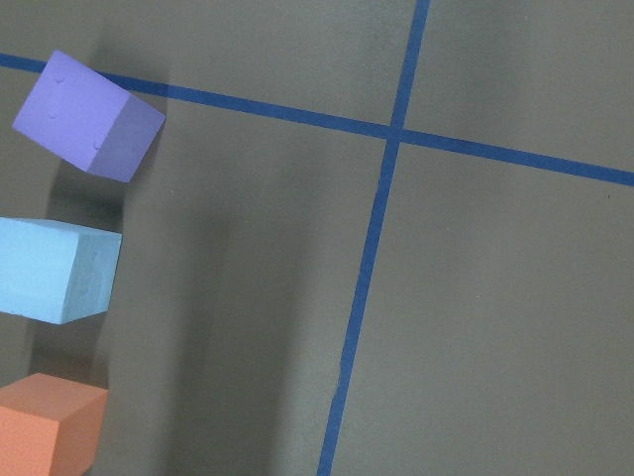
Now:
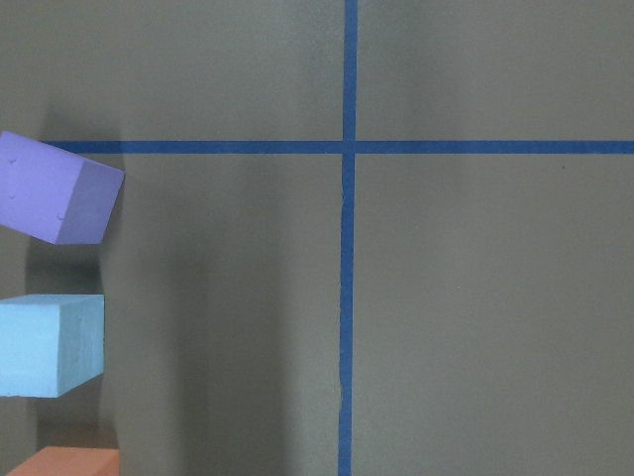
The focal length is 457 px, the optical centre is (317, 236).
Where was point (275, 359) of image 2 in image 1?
[280, 332]
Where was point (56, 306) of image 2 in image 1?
[76, 235]
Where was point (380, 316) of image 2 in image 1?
[393, 310]
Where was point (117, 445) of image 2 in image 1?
[107, 386]
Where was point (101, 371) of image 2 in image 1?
[105, 309]
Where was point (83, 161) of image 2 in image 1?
[128, 96]
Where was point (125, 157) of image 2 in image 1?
[169, 101]
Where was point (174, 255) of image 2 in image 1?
[199, 209]
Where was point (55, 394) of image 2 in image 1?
[59, 320]
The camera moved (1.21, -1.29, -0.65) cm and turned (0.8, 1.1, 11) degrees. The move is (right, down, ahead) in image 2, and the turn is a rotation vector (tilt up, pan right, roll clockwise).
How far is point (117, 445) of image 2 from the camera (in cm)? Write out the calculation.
In image 1: (107, 386)
Lens distortion: small
With the camera's turn undone = (107, 386) rotated by (-0.8, -1.1, -11) degrees = (129, 433)
Parallax in x = 129 - 117 = 12 px
Pixels from centre = 129 - 317 = -188 px
Depth = (focal length * move right - pixels from centre * move ahead) / parallax = (457 * 1.21 - (-188) * (-0.65)) / 12 = (552.97 - 122.2) / 12 = 430.77 / 12 = 35.9 cm
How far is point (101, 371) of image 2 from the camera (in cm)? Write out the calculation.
In image 1: (105, 309)
Lens distortion: small
With the camera's turn undone = (105, 309) rotated by (-0.8, -1.1, -11) degrees = (112, 357)
Parallax in y = 357 - 371 = -14 px
Pixels from centre = 357 - 236 = 121 px
Depth = (focal length * move down - pixels from centre * move ahead) / parallax = (457 * (-1.29) - 121 * (-0.65)) / (-14) = (-589.53 - (-78.65)) / (-14) = -510.88 / (-14) = 36.5 cm
